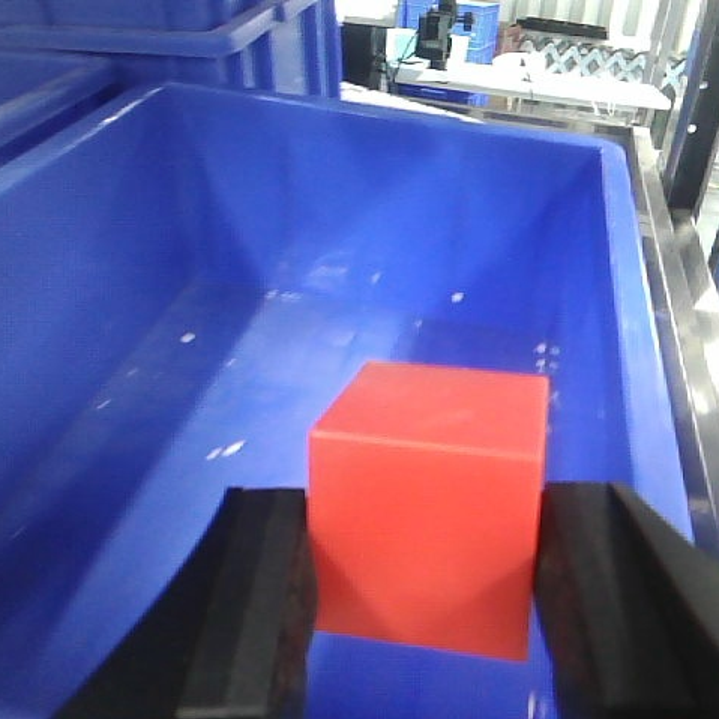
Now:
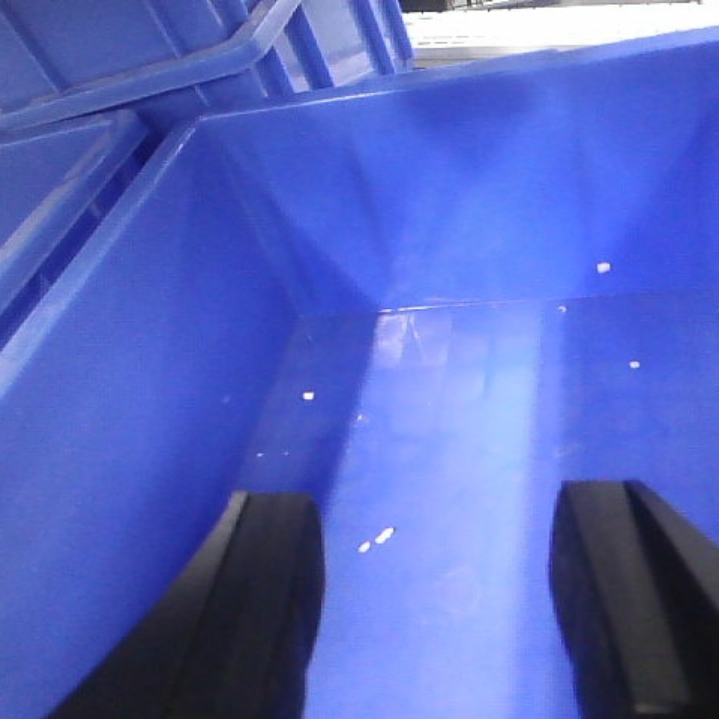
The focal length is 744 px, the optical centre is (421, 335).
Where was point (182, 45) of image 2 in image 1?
[169, 23]
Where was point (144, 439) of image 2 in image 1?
[50, 312]
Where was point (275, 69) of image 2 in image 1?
[236, 67]
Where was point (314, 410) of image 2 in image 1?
[189, 351]
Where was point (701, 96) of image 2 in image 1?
[553, 183]
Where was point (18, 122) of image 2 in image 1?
out of view
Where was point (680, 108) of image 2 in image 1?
[537, 188]
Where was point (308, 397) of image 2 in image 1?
[186, 339]
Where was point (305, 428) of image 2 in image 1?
[178, 362]
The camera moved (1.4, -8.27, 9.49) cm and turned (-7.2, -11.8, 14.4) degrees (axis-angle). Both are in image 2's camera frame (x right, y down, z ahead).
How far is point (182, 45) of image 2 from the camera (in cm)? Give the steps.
Match in image 1: (169, 23)
Lens distortion: small
With the camera's turn undone = (169, 23) rotated by (7.2, 11.8, -14.4) degrees = (241, -15)
Disparity in y = -15 − 45 = -60 px
Pixels from centre = -15 − 335 = -350 px
Depth = (focal length × move down − pixels from centre × move ahead) ÷ disparity = (744 × (-8.27) − (-350) × 9.49) ÷ (-60) = (-6152.88 − (-3321.5)) ÷ (-60) = -2831.38 ÷ (-60) = 47.2 cm
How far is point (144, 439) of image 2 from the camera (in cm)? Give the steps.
Match in image 1: (50, 312)
Lens distortion: small
With the camera's turn undone = (50, 312) rotated by (7.2, 11.8, -14.4) degrees = (218, 292)
Disparity in y = 292 − 439 = -147 px
Pixels from centre = 292 − 335 = -43 px
Depth = (focal length × move down − pixels from centre × move ahead) ÷ disparity = (744 × (-8.27) − (-43) × 9.49) ÷ (-147) = (-6152.88 − (-408.07)) ÷ (-147) = -5744.81 ÷ (-147) = 39.1 cm
